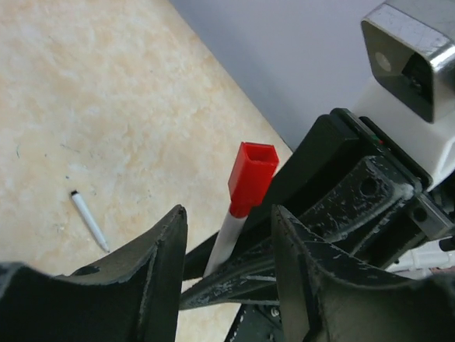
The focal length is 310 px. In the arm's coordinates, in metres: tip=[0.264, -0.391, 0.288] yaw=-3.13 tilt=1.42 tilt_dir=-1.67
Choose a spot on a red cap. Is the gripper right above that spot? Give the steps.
Red cap: pixel (257, 161)
Where the gripper would land: (88, 283)
Gap right in the picture: about -0.020 m (measured in the arm's xy plane; from this camera angle, the point appears right of the landing spot)
Gap up in the picture: about 0.001 m
Picture right, in the arm's axes = (cos(yaw), sin(yaw)) = (cos(-3.13), sin(-3.13)) = (-1.000, -0.012)
Picture up, in the arm's axes = (-sin(yaw), cos(yaw)) = (0.012, -1.000)
Move = gap right * picture right + gap up * picture up = -0.020 * (-1.000, -0.012) + 0.001 * (0.012, -1.000) = (0.020, -0.001) m
Goal = tip + move = (0.264, -0.391) + (0.020, -0.001) = (0.284, -0.392) m
Length of the move = sqrt(0.020^2 + (-0.001)^2) = 0.02002 m
Lined up (within 0.02 m)? 0.02002 >= 0.02, so no
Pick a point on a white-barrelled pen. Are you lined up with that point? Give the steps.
White-barrelled pen: pixel (77, 196)
Where the gripper would land: (88, 283)
Gap right in the picture: about -0.037 m
Gap up in the picture: about 0.093 m
Picture right, in the arm's axes = (cos(yaw), sin(yaw)) = (cos(-3.13), sin(-3.13)) = (-1.000, -0.012)
Picture up, in the arm's axes = (-sin(yaw), cos(yaw)) = (0.012, -1.000)
Move = gap right * picture right + gap up * picture up = -0.037 * (-1.000, -0.012) + 0.093 * (0.012, -1.000) = (0.038, -0.093) m
Goal = tip + move = (0.264, -0.391) + (0.038, -0.093) = (0.302, -0.484) m
Length of the move = sqrt(0.038^2 + (-0.093)^2) = 0.100 m
Lined up (within 0.02 m)? 0.100 >= 0.02, so no
